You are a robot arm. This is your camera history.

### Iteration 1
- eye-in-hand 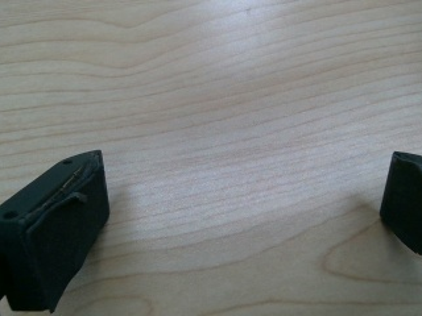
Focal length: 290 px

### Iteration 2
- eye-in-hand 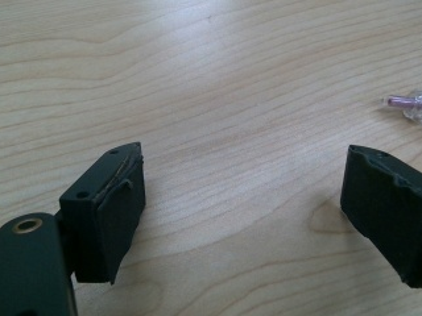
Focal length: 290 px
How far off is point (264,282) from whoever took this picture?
0.092 metres.
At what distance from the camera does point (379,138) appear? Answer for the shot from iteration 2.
0.118 metres.
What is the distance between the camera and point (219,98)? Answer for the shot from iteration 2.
0.127 metres.
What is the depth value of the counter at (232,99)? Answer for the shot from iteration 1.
0.116 metres.
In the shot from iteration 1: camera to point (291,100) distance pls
0.115 metres.
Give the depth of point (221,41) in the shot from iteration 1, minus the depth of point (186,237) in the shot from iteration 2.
0.030 metres.
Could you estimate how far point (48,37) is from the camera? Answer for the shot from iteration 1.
0.132 metres.
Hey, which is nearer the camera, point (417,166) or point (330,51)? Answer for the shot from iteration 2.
Point (417,166).
